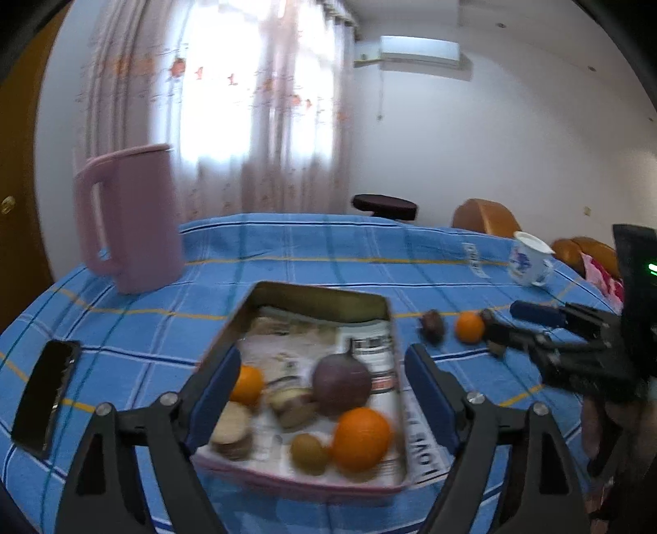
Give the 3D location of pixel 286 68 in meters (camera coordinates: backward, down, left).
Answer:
(-1.145, -1.337, 0.222)

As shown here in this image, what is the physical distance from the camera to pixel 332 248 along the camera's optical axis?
44.3 centimetres

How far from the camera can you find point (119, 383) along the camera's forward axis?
0.164 metres

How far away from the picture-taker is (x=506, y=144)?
1.711 meters

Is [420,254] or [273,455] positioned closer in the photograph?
[273,455]

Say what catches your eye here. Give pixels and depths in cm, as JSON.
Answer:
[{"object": "big orange", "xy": [361, 437], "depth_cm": 12.1}, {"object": "blue checked table", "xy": [136, 328], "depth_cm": 23.4}]

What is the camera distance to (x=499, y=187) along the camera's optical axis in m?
1.928

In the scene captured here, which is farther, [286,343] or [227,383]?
[286,343]

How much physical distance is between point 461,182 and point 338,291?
8.202ft

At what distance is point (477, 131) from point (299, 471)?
2.778 meters

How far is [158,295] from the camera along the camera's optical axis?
0.998ft

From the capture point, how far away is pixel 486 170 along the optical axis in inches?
75.84

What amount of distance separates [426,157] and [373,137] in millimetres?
582

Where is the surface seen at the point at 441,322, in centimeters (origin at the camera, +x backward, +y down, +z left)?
(-26.2, 4.7, -13.8)

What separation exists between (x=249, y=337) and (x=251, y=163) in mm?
1298

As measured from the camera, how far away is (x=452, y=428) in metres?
0.063

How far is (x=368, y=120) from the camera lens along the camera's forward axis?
85.73 inches

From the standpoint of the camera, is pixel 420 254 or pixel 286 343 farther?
pixel 420 254
